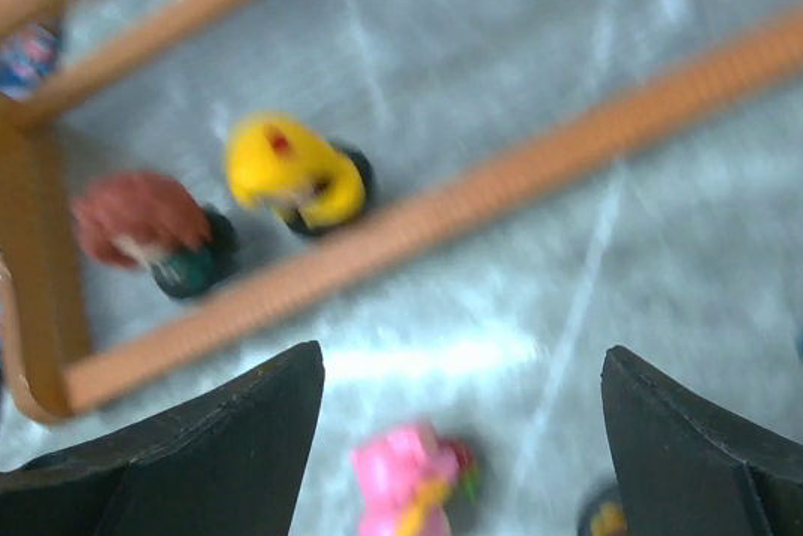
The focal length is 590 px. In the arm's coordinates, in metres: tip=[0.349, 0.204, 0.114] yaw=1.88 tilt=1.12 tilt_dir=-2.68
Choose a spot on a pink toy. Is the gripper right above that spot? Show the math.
Pink toy: at (409, 506)
Spot straight below the gripper: (543, 384)
Offset right in the picture ≈ -0.039 m
Offset up in the picture ≈ -0.044 m
Picture right, in the arm's axes = (cos(yaw), sin(yaw)) = (cos(1.88), sin(1.88)) = (-0.304, 0.953)
Picture up, in the arm's axes = (-sin(yaw), cos(yaw)) = (-0.953, -0.304)
Move = offset right × picture right + offset up × picture up = -0.039 × (-0.304, 0.953) + (-0.044) × (-0.953, -0.304) = (0.054, -0.024) m
Goal = tip + move = (0.349, 0.204) + (0.054, -0.024) = (0.403, 0.180) m
Distance to move = √(0.054² + (-0.024)²) = 0.059 m
Lined up (within 0.02 m)? 0.059 ≥ 0.02, so no
